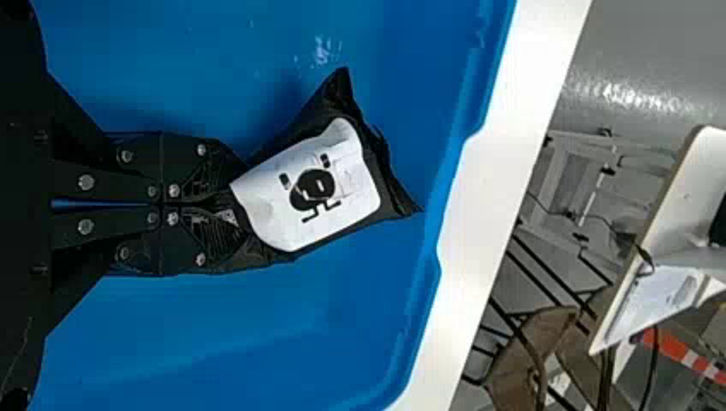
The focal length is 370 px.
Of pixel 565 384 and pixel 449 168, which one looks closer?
pixel 449 168

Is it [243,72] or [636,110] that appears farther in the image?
[636,110]

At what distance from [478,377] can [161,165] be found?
2584 millimetres

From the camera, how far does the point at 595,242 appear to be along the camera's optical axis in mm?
2377

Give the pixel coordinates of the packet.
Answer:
(387, 184)

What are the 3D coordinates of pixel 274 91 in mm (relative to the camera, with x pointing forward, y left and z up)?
(209, 50, 63)

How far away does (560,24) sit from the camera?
0.31 m

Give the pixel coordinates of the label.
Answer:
[353,184]

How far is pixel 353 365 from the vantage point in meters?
0.28

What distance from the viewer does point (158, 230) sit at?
135mm

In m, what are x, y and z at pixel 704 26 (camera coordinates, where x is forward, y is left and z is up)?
(2.026, -1.874, 0.977)

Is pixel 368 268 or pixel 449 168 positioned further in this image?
pixel 368 268

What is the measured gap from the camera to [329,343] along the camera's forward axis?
0.946ft

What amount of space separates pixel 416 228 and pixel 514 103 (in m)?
0.17

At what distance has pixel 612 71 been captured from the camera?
176.2 centimetres

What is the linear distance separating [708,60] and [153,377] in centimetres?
312.3

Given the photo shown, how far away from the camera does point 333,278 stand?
0.29 meters

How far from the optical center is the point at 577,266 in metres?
2.36

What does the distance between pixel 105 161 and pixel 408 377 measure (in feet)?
0.76
